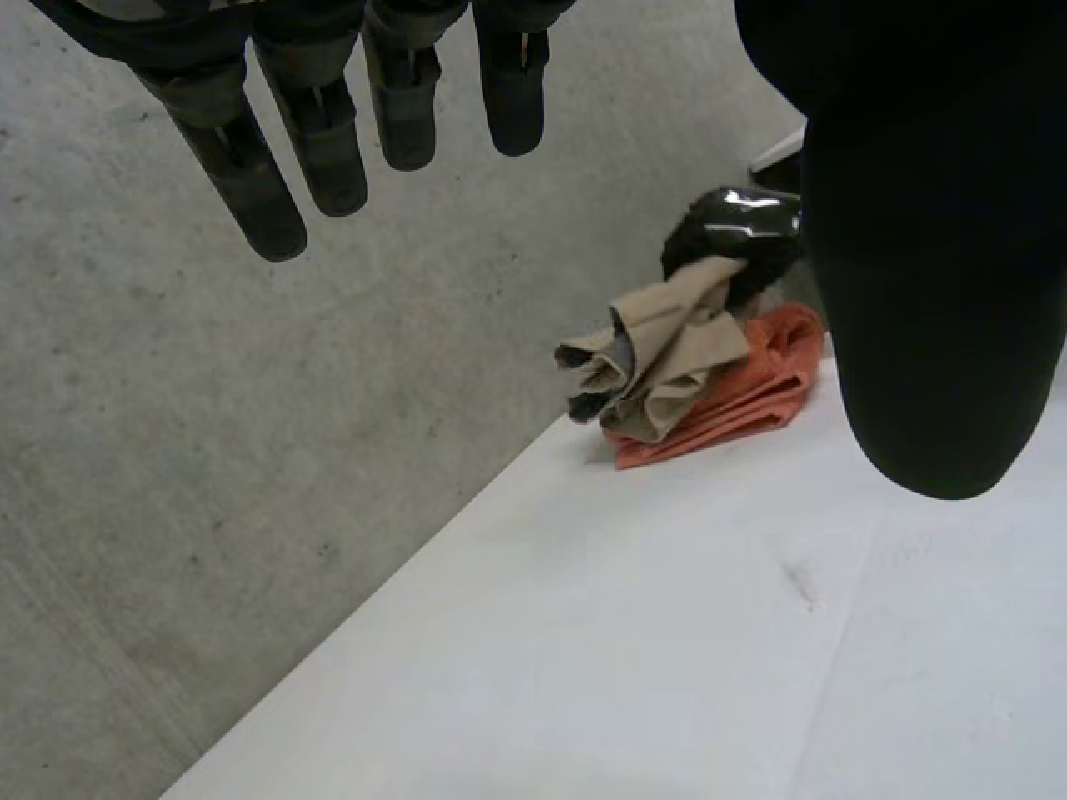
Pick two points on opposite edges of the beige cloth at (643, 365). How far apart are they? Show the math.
True size: about 19.2 cm
Edges: (575, 419), (723, 304)
Apparent size = sqrt((723 - 575)^2 + (419 - 304)^2) = 187 px
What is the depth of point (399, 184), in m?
0.891
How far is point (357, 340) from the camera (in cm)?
80.0
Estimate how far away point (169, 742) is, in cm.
58.9
